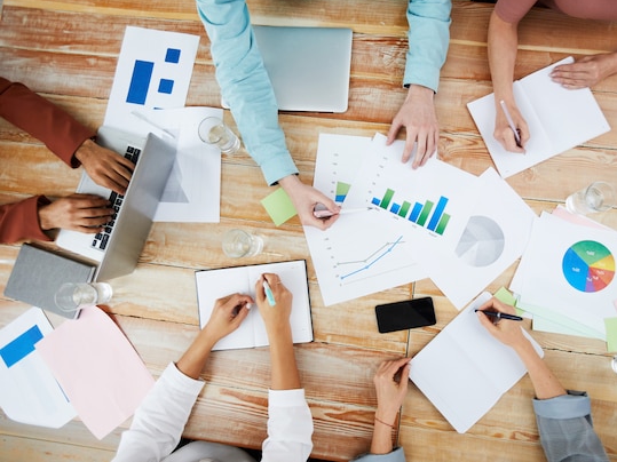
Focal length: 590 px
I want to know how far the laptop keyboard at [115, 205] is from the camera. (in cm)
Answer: 141.1
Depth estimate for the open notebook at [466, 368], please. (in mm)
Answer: 1294
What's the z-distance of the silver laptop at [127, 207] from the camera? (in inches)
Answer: 49.2
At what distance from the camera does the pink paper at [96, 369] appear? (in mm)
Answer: 1369
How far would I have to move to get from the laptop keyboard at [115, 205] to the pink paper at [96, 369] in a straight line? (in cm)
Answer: 38.9
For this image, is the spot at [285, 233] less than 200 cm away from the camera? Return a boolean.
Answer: true
